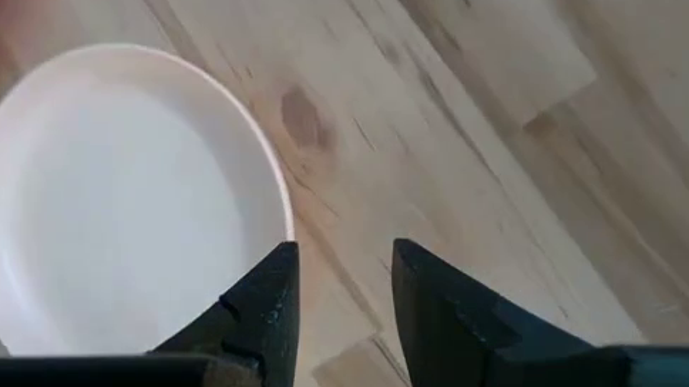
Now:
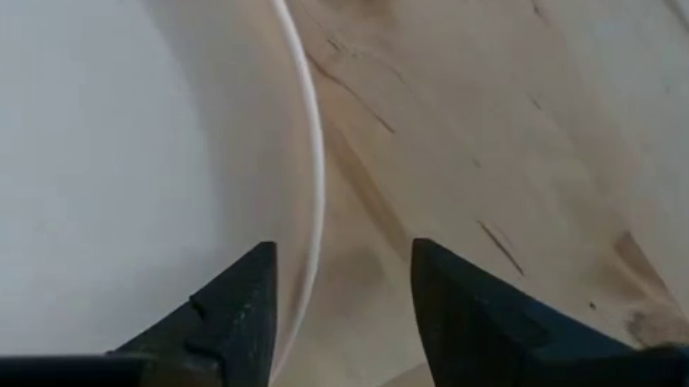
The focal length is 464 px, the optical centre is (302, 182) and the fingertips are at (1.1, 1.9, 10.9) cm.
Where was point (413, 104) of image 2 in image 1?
[346, 200]
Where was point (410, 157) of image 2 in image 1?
[346, 228]
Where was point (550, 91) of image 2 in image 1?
[416, 193]
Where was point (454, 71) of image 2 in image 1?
[367, 183]
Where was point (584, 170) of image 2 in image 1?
[438, 236]
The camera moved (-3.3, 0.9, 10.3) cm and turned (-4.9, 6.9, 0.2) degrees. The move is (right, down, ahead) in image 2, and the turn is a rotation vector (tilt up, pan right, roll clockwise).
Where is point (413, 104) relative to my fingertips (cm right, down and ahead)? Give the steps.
Same point in image 1: (346, 200)
Lens distortion: small
With the camera's turn undone = (346, 200) rotated by (4.9, -6.9, -0.2) degrees = (290, 160)
Shift in x = 290 - 413 = -123 px
Pixels from centre = 290 - 302 = -12 px
Depth = (focal length * move right - pixels from centre * move ahead) / shift = (464 * (-3.3) - (-12) * 10.3) / (-123) = (-1531.2 - (-123.6)) / (-123) = -1407.6 / (-123) = 11.4 cm
Right of the camera = (x - centre x) * depth / focal length = (413 - 302) * 11.4 / 464 = 2.7 cm
Down from the camera = (y - centre y) * depth / focal length = (104 - 182) * 11.4 / 464 = -1.9 cm
Offset = (right, down, depth) - fingertips = (2.7, -1.9, 11.4) - (1.1, 1.9, 10.9) = (1.6, -3.8, 0.5) cm
Is that point where the fingertips would close? no
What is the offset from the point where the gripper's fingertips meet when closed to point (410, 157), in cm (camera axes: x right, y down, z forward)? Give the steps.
Same point in image 1: (346, 228)
Lens distortion: small
With the camera's turn undone = (346, 228) rotated by (4.9, -6.9, -0.2) degrees = (290, 188)
Shift in x = 290 - 410 = -120 px
Pixels from centre = 290 - 302 = -12 px
Depth = (focal length * move right - pixels from centre * move ahead) / shift = (464 * (-3.3) - (-12) * 10.3) / (-120) = (-1531.2 - (-123.6)) / (-120) = -1407.6 / (-120) = 11.7 cm
Right of the camera = (x - centre x) * depth / focal length = (410 - 302) * 11.7 / 464 = 2.7 cm
Down from the camera = (y - centre y) * depth / focal length = (157 - 182) * 11.7 / 464 = -0.6 cm
Offset = (right, down, depth) - fingertips = (2.7, -0.6, 11.7) - (1.1, 1.9, 10.9) = (1.6, -2.5, 0.8) cm
Is that point where the fingertips would close? no
